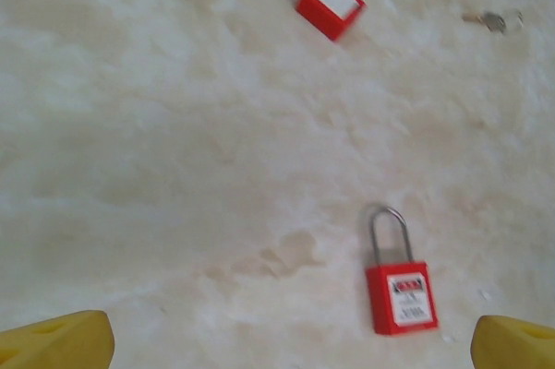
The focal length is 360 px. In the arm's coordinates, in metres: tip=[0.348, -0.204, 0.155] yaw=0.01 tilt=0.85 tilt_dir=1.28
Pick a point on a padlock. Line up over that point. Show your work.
Padlock: pixel (401, 295)
Going straight down, the gripper lands at: (218, 329)
Gap right in the picture ≈ 0.113 m
Gap up in the picture ≈ 0.021 m
Picture right, in the arm's axes = (cos(yaw), sin(yaw)) = (cos(0.01), sin(0.01)) = (1.000, 0.010)
Picture up, in the arm's axes = (-sin(yaw), cos(yaw)) = (-0.010, 1.000)
Move = gap right · picture right + gap up · picture up = 0.113 · (1.000, 0.010) + 0.021 · (-0.010, 1.000) = (0.113, 0.022) m
New position = tip + move = (0.348, -0.204) + (0.113, 0.022) = (0.461, -0.182) m
Length of the move = √(0.113² + 0.022²) = 0.115 m
Lined up to begin with (within 0.02 m)? 0.115 ≥ 0.02, so no
